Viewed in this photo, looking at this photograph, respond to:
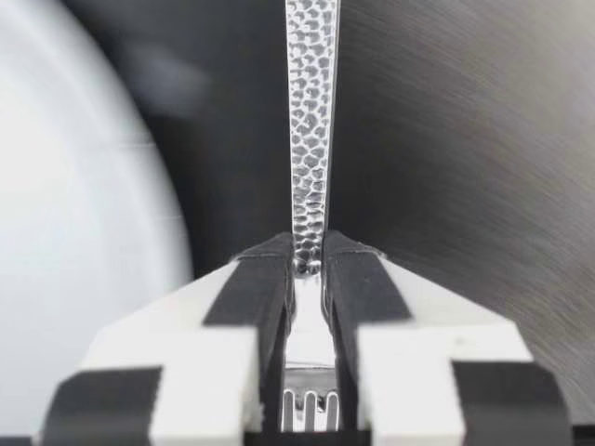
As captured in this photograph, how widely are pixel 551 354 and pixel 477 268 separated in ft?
0.124

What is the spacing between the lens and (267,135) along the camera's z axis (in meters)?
0.194

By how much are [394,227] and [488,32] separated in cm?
6.6

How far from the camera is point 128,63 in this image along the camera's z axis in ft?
0.643

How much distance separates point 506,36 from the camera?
0.573 feet

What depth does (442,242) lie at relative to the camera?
193 millimetres

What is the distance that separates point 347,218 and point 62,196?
10.1cm

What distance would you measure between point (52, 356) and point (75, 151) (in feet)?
0.269

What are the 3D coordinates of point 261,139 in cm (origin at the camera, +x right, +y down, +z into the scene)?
(-1.8, -2.6, 19.5)

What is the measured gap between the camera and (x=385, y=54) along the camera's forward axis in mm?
182

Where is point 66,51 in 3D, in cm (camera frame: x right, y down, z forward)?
(-7.8, -5.3, 18.5)

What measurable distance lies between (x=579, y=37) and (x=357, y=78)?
6.5 cm

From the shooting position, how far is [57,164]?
0.675ft

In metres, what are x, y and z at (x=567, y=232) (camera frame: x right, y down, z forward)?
(0.079, 0.004, 0.186)

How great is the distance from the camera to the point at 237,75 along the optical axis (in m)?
0.191

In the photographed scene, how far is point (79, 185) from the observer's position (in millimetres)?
205

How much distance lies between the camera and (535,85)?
176mm

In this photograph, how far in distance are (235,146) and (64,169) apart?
2.42 inches
